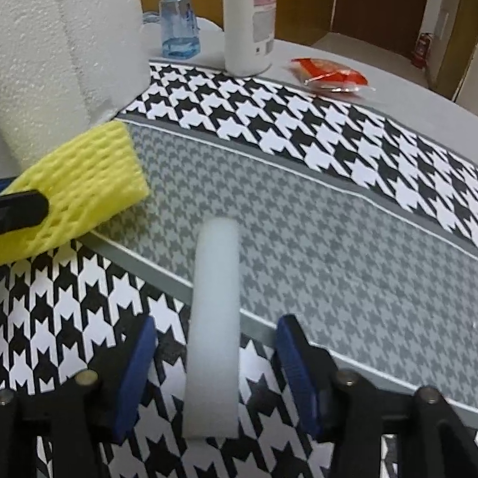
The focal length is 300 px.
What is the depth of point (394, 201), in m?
0.179
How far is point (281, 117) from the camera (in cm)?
23.5
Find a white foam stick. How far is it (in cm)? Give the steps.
Pixel: (214, 330)
Endpoints: (188, 331), (241, 333)
Size in the image = √((241 − 188)² + (333 − 331)²) = 53 px
Physical size ≈ 2.3 cm
Depth = focal length × physical size ÷ size in the image = 300 × 2.3 ÷ 53 = 13.0 cm
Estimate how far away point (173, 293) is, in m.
0.148
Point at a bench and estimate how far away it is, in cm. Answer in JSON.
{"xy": [383, 224], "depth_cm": 16.8}
